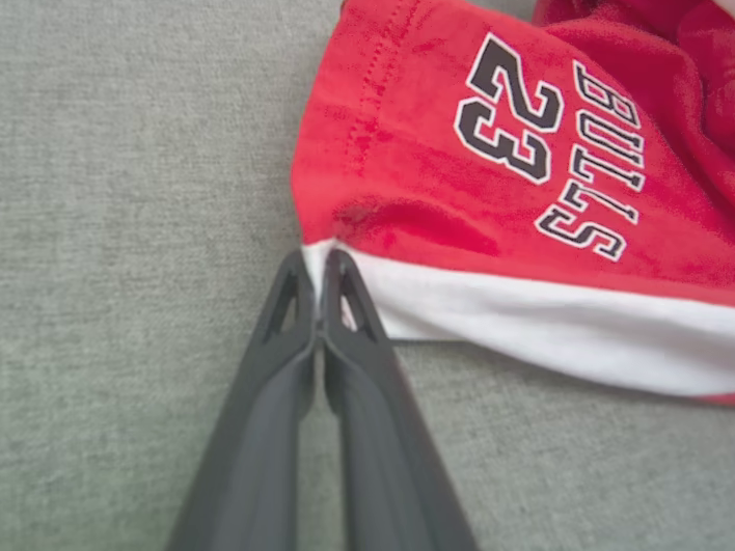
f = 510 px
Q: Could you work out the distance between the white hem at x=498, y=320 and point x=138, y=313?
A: 3.0 inches.
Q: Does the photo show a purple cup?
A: No.
